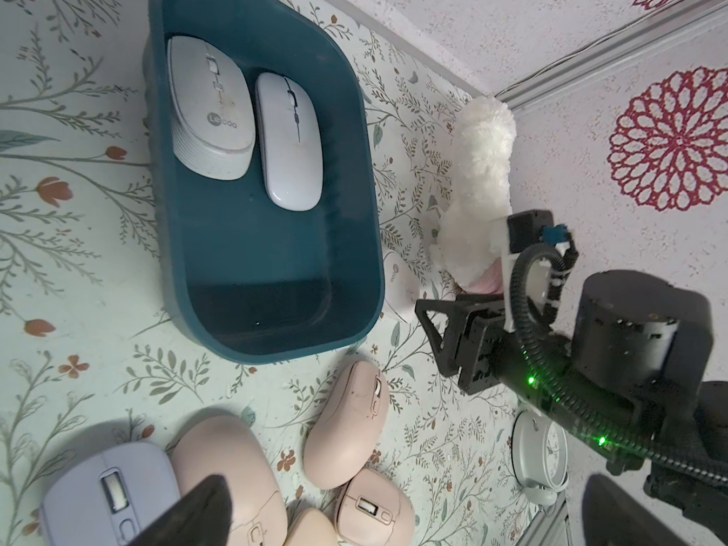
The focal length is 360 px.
Which gripper side, right or left, should face away from the pale mouse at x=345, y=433 for a sideways push, as the camera sees it?
=> Right.
Would telling the robot to swing its gripper leftward in the camera frame send it toward it or away from it, with respect to the pale mouse?
=> Toward it.
